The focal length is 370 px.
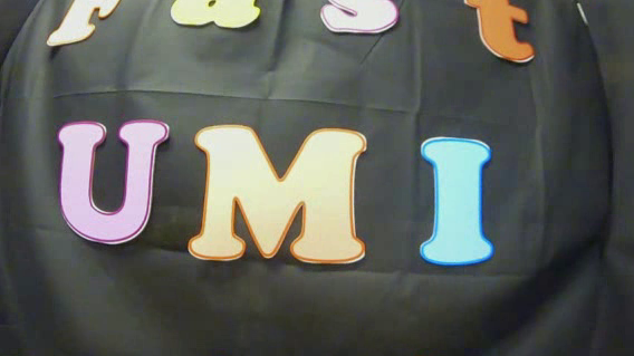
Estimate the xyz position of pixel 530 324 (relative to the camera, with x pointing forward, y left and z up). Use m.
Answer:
(0.718, -0.525, -0.378)

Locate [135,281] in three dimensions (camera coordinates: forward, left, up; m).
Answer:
(0.682, 0.385, -0.236)

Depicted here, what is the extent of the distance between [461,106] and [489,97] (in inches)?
3.46

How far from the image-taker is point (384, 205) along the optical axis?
727mm

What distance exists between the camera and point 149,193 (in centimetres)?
71.0

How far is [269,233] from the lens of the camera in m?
0.705

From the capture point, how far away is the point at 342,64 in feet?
2.565

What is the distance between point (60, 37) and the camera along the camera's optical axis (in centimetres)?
73.5

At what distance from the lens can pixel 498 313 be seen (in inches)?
27.57

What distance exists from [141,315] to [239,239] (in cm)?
29.5

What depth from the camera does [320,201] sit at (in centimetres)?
72.1

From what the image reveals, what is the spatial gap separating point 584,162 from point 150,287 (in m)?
1.098

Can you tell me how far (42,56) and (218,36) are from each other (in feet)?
1.570

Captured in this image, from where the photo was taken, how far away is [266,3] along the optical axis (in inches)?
31.44

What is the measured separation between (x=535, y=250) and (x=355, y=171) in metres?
0.462

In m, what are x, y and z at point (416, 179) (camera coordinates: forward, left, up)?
(0.741, -0.205, 0.002)

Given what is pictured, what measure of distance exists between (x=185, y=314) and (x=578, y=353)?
1020 mm

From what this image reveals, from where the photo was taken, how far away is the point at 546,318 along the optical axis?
2.365 ft
